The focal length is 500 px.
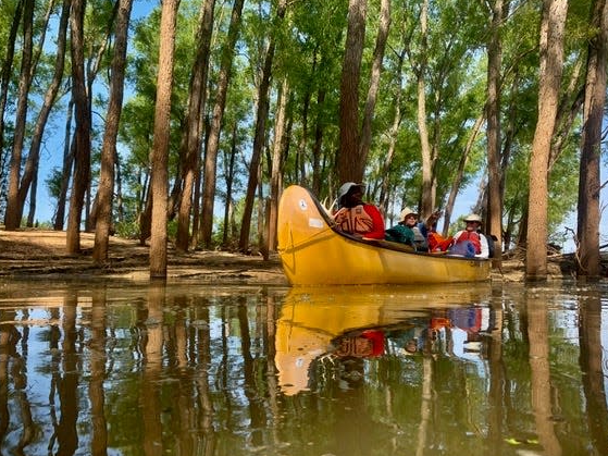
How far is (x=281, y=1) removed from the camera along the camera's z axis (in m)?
19.6

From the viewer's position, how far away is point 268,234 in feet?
60.3

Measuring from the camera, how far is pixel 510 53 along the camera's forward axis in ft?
75.6

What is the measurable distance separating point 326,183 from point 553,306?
3005cm

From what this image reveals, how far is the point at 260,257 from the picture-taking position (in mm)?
19218

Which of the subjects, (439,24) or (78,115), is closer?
(78,115)

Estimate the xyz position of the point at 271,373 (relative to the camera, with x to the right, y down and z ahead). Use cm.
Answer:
(-15, 69, 235)

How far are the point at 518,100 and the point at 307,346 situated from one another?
81.8 feet

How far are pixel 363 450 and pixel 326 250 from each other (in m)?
7.25

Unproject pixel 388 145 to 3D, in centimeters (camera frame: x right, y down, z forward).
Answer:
(523, -508, 3084)

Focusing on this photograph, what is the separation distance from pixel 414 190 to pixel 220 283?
3354 cm

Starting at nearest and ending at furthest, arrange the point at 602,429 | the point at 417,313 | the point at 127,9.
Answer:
the point at 602,429 → the point at 417,313 → the point at 127,9

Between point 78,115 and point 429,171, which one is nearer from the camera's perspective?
point 78,115

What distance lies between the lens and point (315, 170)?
897 inches

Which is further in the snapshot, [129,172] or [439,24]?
[129,172]

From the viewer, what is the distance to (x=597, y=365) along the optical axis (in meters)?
2.56

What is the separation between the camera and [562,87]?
23045mm

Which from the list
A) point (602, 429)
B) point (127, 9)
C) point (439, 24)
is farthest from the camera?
point (439, 24)

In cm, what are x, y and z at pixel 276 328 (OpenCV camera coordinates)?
(-21, 78, 385)

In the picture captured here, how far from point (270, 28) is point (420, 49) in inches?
331

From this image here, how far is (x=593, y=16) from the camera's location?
13.9m

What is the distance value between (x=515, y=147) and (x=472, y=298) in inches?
1033

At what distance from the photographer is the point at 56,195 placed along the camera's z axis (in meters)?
38.7
